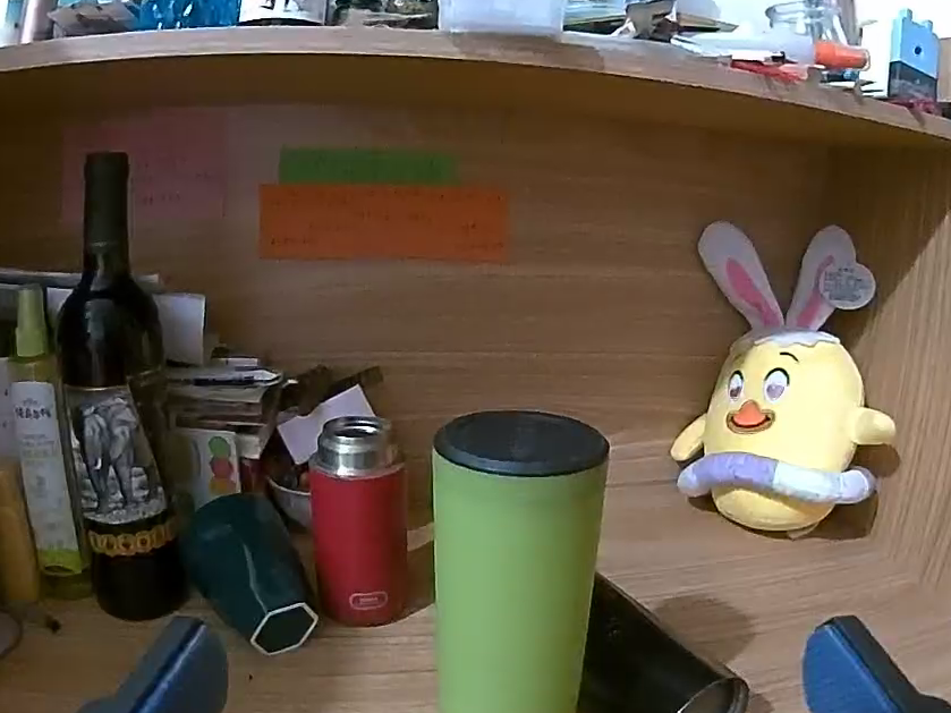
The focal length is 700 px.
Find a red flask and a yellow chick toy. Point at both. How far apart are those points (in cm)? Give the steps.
Red flask: at (357, 519), depth: about 40.3 cm
Yellow chick toy: at (783, 431), depth: about 53.5 cm
Gap in the image plane: about 31.5 cm
Depth gap = 53.5 - 40.3 = 13.2 cm
Straight-line distance = sqrt(gap in the image plane^2 + depth gap^2) = sqrt(31.5^2 + 13.2^2) = 34.2 cm
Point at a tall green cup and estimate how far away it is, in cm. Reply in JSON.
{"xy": [510, 612], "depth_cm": 25.1}
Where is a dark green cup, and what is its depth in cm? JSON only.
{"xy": [249, 584], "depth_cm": 38.0}
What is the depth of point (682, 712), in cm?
30.4
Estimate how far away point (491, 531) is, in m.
0.24
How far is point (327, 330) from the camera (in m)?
0.57
